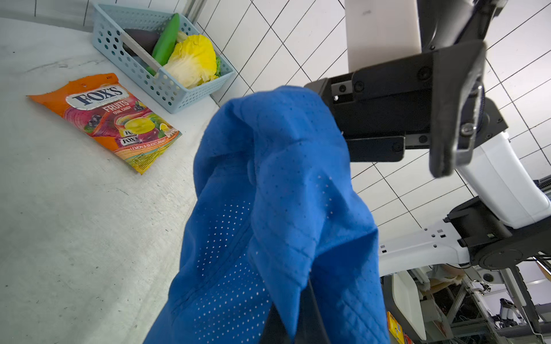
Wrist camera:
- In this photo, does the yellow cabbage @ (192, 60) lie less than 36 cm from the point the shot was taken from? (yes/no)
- No
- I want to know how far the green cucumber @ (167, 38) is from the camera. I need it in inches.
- Close to 19.6 in.
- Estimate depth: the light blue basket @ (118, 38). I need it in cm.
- 37.9 cm from the camera.
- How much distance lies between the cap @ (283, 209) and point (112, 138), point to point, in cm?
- Close to 37.0 cm.
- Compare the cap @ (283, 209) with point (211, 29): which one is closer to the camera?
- The cap @ (283, 209) is nearer.
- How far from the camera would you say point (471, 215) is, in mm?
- About 334 mm.
